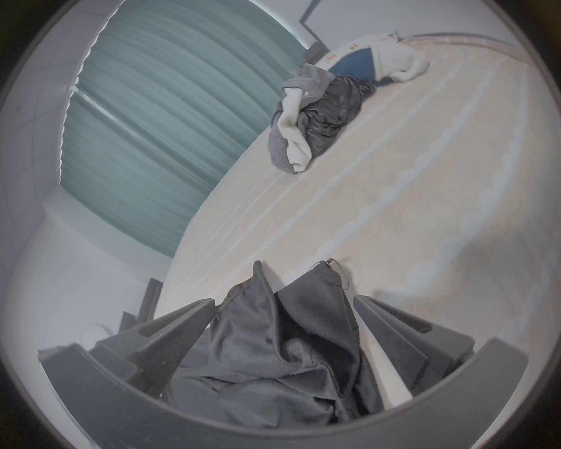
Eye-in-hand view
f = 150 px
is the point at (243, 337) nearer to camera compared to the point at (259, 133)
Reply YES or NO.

YES.

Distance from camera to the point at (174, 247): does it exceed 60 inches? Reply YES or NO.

YES.

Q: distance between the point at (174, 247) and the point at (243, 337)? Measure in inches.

101.8

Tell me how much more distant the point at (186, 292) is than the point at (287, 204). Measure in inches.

7.2

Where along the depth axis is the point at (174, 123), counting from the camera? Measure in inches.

44.4

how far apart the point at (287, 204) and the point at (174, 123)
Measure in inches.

65.8

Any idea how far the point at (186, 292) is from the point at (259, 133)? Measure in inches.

57.5

